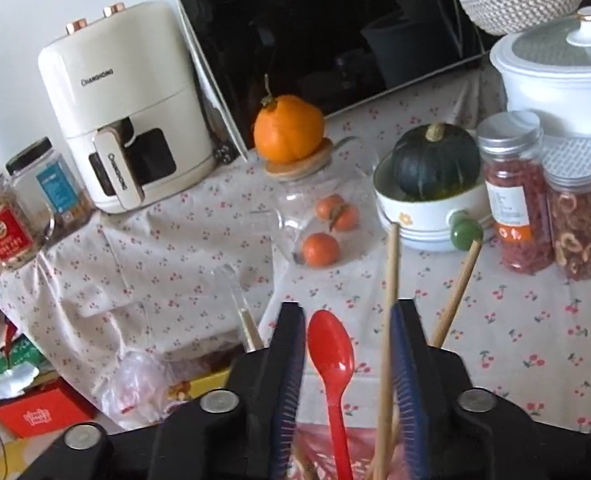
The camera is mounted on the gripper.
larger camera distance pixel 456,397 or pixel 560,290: Pixel 560,290.
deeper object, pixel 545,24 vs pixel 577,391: Pixel 545,24.
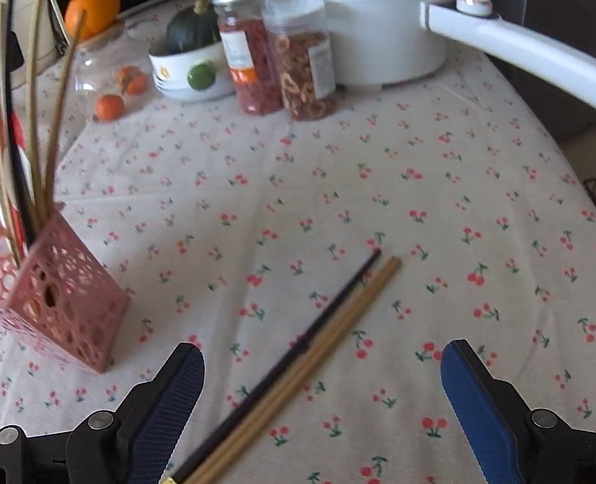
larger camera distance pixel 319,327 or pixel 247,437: Pixel 319,327.
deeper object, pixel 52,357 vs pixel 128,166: Pixel 128,166.
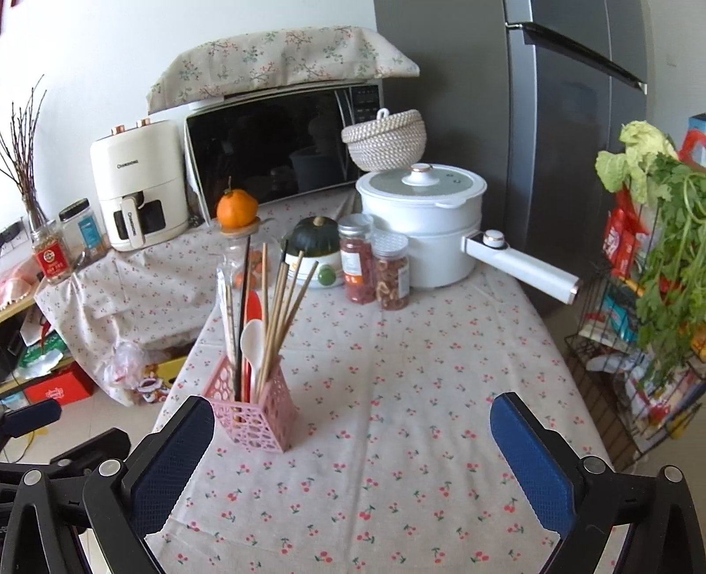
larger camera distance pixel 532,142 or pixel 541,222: Pixel 541,222.
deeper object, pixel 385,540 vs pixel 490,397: Pixel 490,397.
